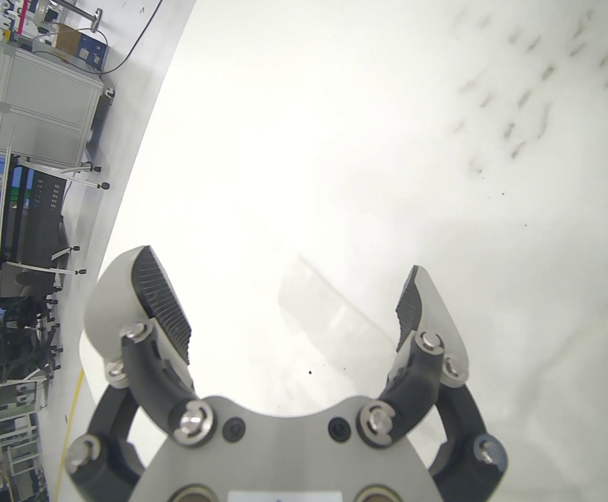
Checking: how far is the surface at (559, 334) from my camera right now? Tell me briefly.
About 0.107 m from the camera.
Distance of the surface at (439, 222) from the lens? Tell me briefly.
It's roughly 0.133 m from the lens.
I want to know how far the surface at (372, 380) is from the camera. Tell me briefly.
That's 0.151 m.
